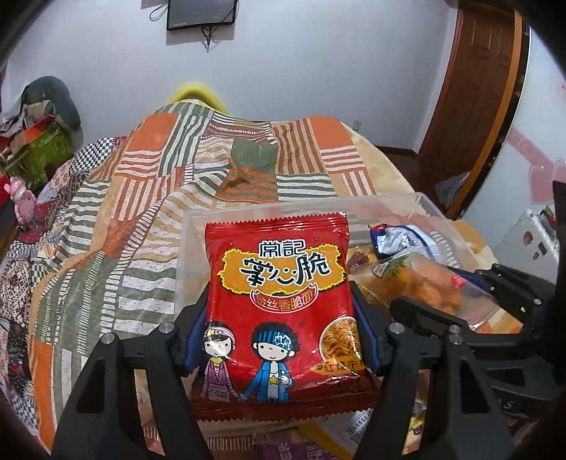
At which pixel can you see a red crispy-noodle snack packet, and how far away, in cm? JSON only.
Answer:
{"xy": [283, 300], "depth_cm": 9.5}

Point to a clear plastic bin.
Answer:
(300, 207)

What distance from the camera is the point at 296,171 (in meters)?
0.488

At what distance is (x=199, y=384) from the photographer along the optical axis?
69mm

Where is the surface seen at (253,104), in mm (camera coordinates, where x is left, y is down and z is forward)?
(206, -835, 1284)

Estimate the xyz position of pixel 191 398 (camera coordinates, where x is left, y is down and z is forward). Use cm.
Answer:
(3.9, 7.3, 6.6)

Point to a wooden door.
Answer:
[474, 105]

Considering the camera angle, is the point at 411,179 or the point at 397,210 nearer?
the point at 397,210

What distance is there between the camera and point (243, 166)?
1.439ft

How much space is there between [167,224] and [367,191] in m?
0.398

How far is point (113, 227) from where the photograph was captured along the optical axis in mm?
331

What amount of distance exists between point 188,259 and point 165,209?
0.606ft

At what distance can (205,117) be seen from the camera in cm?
57.9

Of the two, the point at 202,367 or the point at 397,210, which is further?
the point at 397,210

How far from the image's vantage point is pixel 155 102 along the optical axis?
1.031 metres

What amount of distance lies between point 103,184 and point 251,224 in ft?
1.508

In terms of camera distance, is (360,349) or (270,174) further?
(270,174)

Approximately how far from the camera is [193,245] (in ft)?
0.488

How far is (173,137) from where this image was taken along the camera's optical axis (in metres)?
0.485

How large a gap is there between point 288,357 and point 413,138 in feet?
8.042
